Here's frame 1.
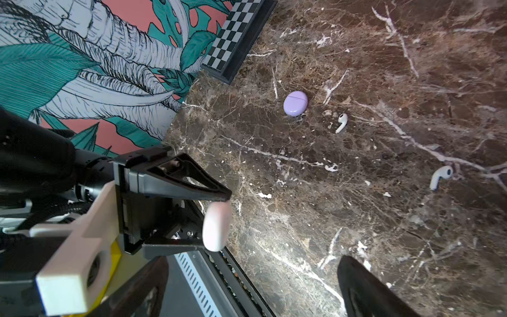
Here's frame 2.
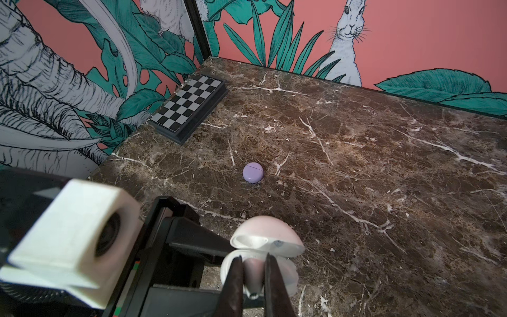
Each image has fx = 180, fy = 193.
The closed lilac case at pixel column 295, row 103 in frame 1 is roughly 0.048 meters across.
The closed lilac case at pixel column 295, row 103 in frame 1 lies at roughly 0.358 meters from the camera.
